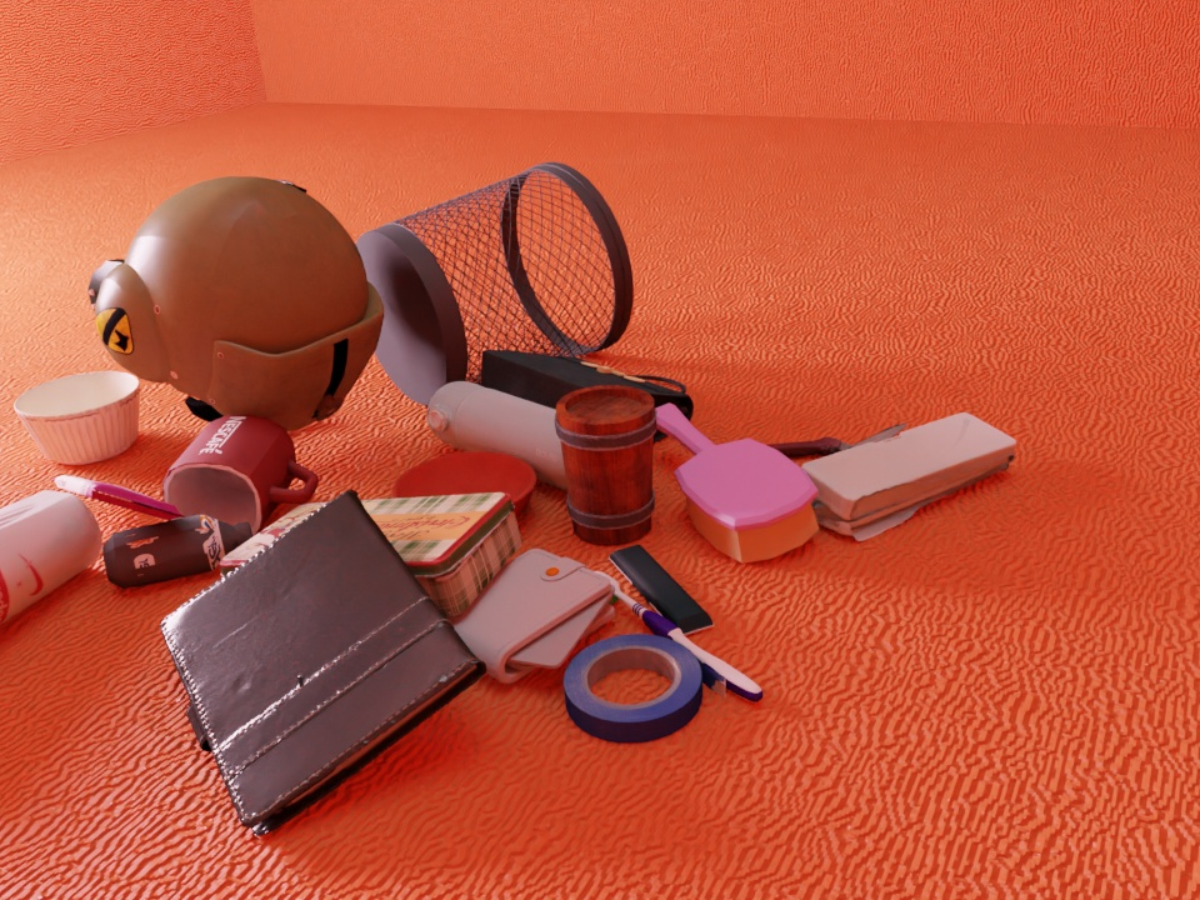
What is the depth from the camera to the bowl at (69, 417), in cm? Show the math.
Edge pixels: (13, 406), (139, 406)
Real span across the view ≈ 12.5 cm
Span in the image = 139 − 13 = 126 px
Focal length ≈ 1150 px
Depth = focal length × real span / span in the image = 1150 × 12.5 / 126 = 114.1 cm
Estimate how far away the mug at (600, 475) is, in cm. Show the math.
Edge pixels: (606, 385), (606, 545)
Real span across the view ≈ 13.2 cm
Span in the image = 545 − 385 = 160 px
Depth = focal length × real span / span in the image = 1150 × 13.2 / 160 = 94.9 cm
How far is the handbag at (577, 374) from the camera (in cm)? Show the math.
Edge pixels: (481, 375), (693, 400)
Real span across the view ≈ 21.6 cm
Span in the image = √((693 − 481)² + (400 − 375)²) = 213 px
Depth = focal length × real span / span in the image = 1150 × 21.6 / 213 = 116.6 cm
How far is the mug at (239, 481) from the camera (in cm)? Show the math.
Edge pixels: (162, 480), (317, 479)
Real span across the view ≈ 13.3 cm
Span in the image = √((317 − 162)² + (480 − 479)²) = 155 px
Depth = focal length × real span / span in the image = 1150 × 13.3 / 155 = 98.7 cm
